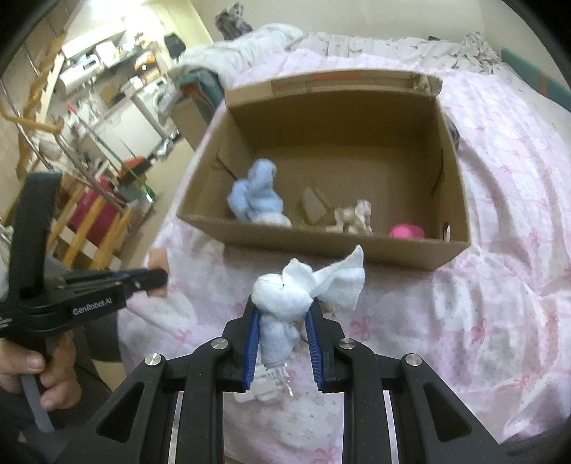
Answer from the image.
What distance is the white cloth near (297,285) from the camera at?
11.1 cm.
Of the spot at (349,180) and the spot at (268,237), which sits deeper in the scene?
The farther one is the spot at (349,180).
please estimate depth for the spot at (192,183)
It's roughly 23.5 cm from the lens.
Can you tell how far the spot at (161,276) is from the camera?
The camera is 18.2 cm from the spot at (161,276).
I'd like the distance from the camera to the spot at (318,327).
Around 8.8 cm.
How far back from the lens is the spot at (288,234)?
It's 19.1 cm away.
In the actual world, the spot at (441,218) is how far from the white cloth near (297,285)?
Around 18.2 cm.
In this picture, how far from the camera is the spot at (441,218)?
It's roughly 18.5 cm from the lens.
